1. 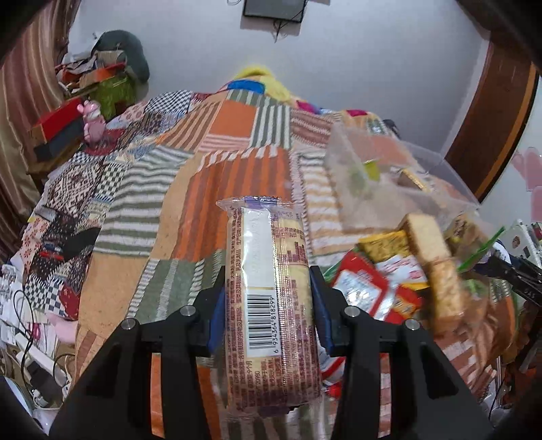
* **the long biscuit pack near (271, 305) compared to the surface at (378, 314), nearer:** The long biscuit pack near (271, 305).
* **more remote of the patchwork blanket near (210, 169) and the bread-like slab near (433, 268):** The patchwork blanket.
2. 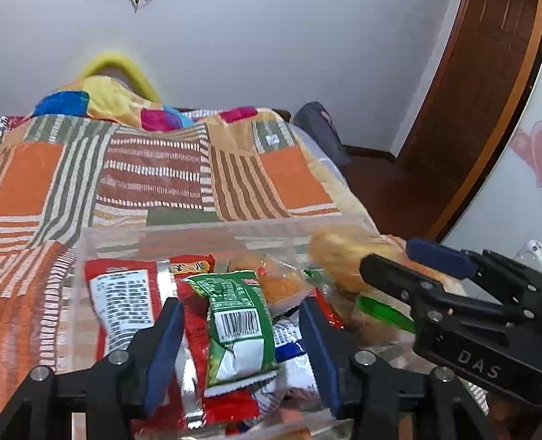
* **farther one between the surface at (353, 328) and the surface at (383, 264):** The surface at (353, 328).
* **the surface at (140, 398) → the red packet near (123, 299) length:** 9.4 centimeters.
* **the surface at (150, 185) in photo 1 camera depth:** 31.1 centimeters.
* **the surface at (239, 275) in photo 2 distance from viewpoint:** 16.3 centimeters.
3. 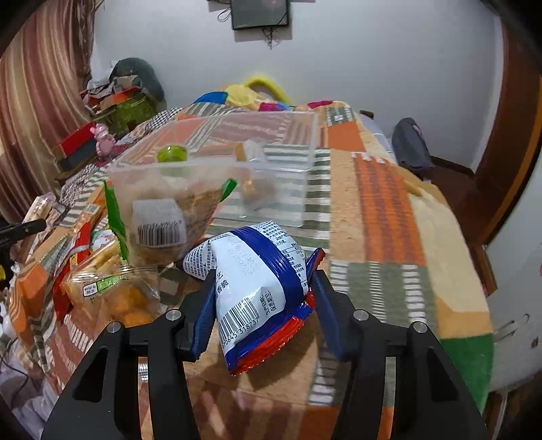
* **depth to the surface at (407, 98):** 110.5 centimeters.
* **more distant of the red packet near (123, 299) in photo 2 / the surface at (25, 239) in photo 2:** The surface at (25, 239) in photo 2.
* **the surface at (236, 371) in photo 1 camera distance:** 7.2 centimeters.
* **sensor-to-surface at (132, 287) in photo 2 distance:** 14.7 centimeters.
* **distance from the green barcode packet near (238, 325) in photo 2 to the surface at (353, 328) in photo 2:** 9.5 centimeters.
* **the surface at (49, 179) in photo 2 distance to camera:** 37.7 centimeters.
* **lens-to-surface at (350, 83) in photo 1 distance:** 131.0 centimeters.
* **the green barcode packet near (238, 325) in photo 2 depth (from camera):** 13.0 centimeters.
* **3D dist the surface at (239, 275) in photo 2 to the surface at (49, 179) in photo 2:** 44.1 centimeters.
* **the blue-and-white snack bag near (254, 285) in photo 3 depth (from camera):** 9.8 centimeters.
